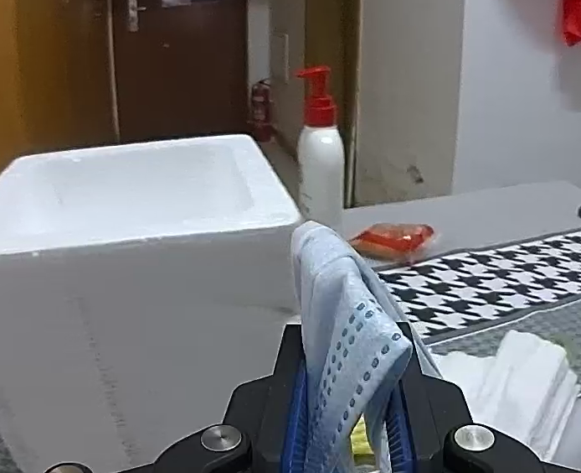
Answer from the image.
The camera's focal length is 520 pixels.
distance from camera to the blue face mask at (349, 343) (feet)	0.3
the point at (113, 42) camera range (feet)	11.4
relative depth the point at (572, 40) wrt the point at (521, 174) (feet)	-0.7
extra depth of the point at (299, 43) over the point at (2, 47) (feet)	5.9
